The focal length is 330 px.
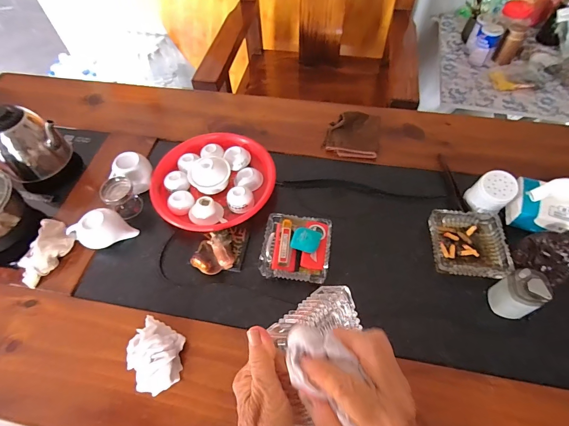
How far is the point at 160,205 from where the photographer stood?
0.656 metres

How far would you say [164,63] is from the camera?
5.638 feet

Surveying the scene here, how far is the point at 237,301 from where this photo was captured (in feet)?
1.858

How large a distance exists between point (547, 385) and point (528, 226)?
0.260m

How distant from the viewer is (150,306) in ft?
1.847

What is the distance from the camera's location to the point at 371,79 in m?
1.366

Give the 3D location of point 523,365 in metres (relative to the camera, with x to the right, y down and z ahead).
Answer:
(0.363, 0.232, 0.494)

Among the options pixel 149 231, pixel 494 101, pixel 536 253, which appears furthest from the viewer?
pixel 494 101

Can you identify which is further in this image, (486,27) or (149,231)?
(486,27)

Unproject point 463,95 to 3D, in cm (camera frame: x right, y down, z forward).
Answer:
(58.8, -38.8, 106.9)

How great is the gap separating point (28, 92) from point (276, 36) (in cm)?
108.5

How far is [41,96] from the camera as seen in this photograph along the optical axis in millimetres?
841

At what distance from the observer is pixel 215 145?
0.737 m

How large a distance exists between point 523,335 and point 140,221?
713 mm

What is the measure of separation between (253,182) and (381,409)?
515mm

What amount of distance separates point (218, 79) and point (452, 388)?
100.2 centimetres

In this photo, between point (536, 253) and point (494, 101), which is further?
point (494, 101)

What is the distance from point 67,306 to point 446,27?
5.026ft

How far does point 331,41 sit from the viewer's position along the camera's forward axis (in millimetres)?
1322

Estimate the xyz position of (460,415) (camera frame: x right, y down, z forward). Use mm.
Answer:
(254, 292, 470)

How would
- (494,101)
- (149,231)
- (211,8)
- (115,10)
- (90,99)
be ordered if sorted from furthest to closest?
(115,10) → (211,8) → (494,101) → (90,99) → (149,231)

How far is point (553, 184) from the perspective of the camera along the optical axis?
0.566m

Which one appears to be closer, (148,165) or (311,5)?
(148,165)
